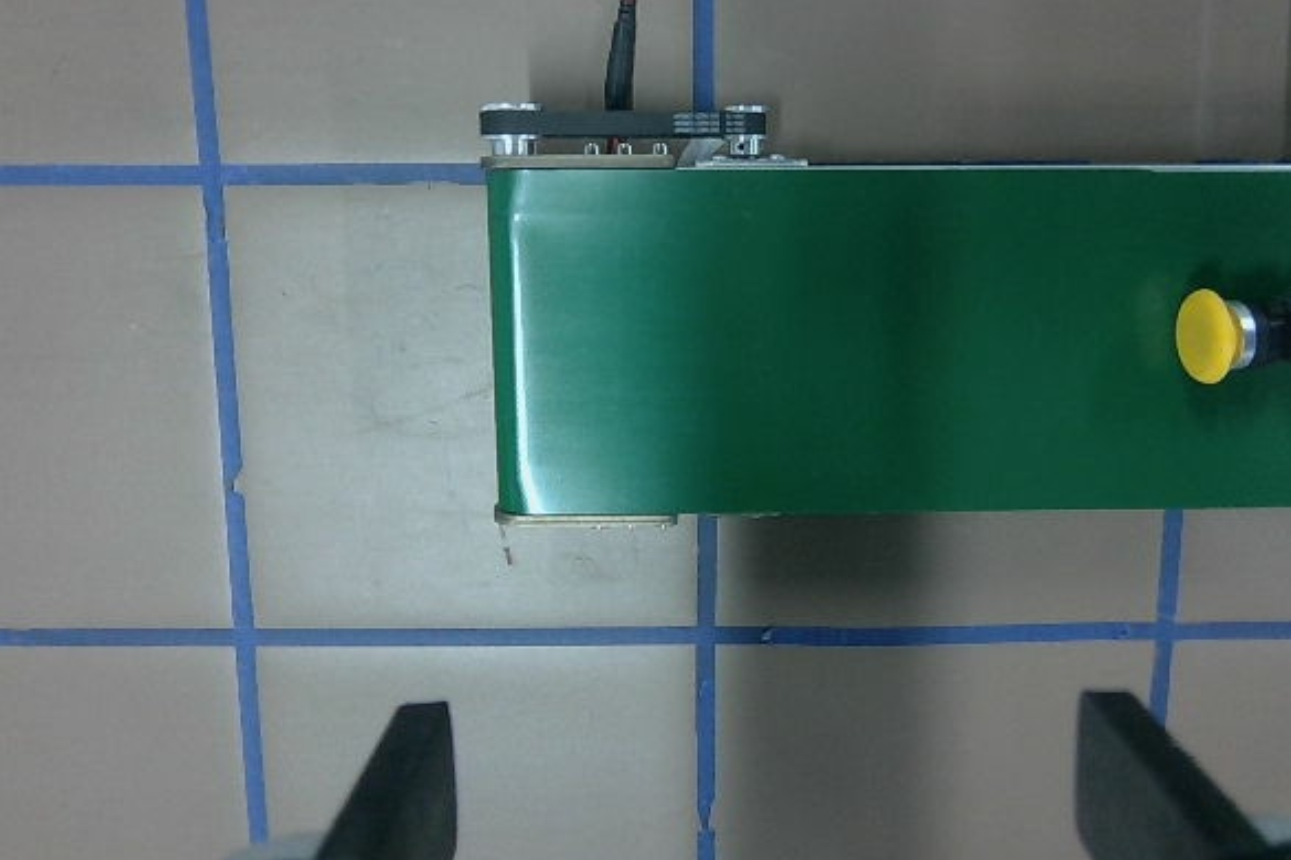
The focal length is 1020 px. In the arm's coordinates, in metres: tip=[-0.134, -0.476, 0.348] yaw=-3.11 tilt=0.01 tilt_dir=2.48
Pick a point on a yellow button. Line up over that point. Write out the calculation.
Yellow button: pixel (1208, 327)
Where the gripper would land: (704, 406)
Error right in the picture ≈ 0.207 m
Error up in the picture ≈ 0.031 m
Picture right, in the arm's axes = (cos(yaw), sin(yaw)) = (cos(-3.11), sin(-3.11)) = (-1.000, -0.032)
Picture up, in the arm's axes = (-sin(yaw), cos(yaw)) = (0.032, -1.000)
Move = error right · picture right + error up · picture up = 0.207 · (-1.000, -0.032) + 0.031 · (0.032, -1.000) = (-0.206, -0.038) m
Target = tip + move = (-0.134, -0.476) + (-0.206, -0.038) = (-0.340, -0.514) m
Length of the move = √((-0.206)² + (-0.038)²) = 0.209 m
Lined up to begin with (within 0.02 m)? 0.209 ≥ 0.02, so no
